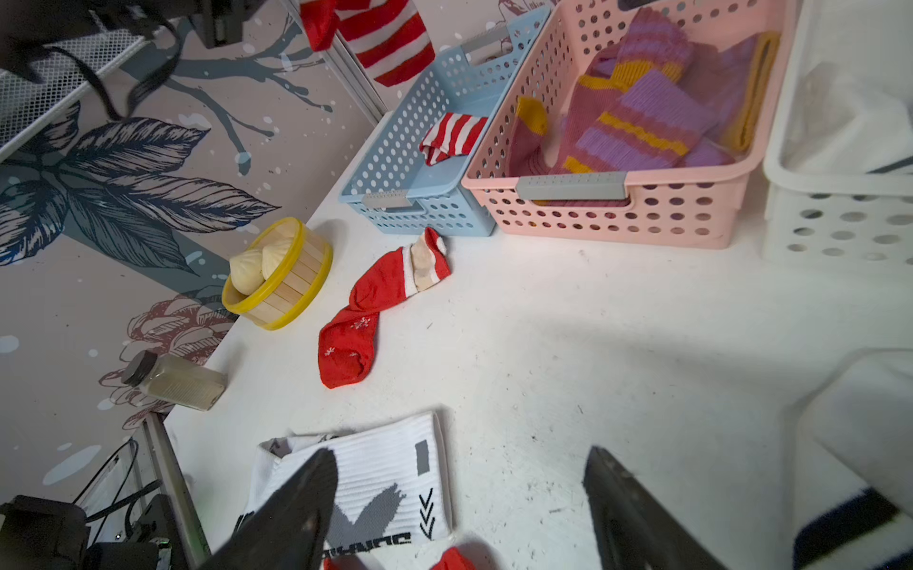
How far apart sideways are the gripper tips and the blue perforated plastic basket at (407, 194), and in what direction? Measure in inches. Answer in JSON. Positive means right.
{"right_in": -2.1}
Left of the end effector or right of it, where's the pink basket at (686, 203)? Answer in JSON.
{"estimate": "right"}
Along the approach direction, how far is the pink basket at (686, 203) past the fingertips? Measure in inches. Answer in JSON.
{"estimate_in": 5.8}
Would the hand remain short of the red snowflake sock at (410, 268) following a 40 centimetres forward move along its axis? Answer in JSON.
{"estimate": false}
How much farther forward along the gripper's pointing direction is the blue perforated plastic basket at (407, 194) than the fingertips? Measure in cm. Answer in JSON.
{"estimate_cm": 26.7}
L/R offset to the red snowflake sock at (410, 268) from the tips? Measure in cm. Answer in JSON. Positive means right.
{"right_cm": -6.0}
